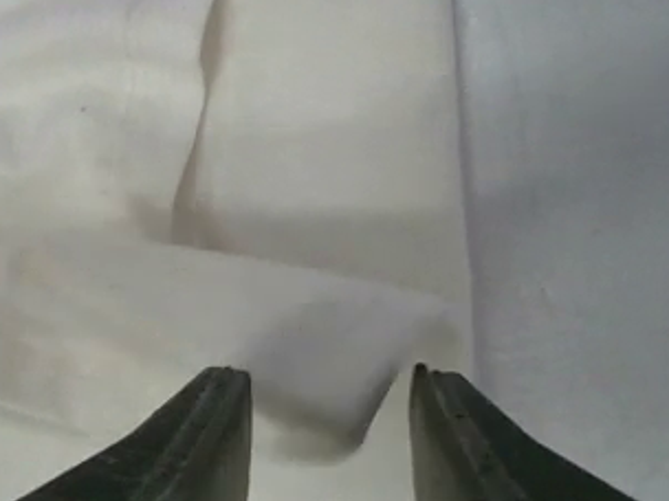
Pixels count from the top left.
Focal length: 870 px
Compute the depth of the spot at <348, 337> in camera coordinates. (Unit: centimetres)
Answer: 23
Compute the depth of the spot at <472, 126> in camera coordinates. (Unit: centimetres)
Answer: 20
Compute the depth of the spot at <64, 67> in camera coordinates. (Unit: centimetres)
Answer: 22
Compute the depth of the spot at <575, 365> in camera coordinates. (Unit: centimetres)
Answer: 22
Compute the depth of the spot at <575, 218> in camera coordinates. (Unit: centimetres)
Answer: 21
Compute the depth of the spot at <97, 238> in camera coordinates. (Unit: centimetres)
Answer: 24
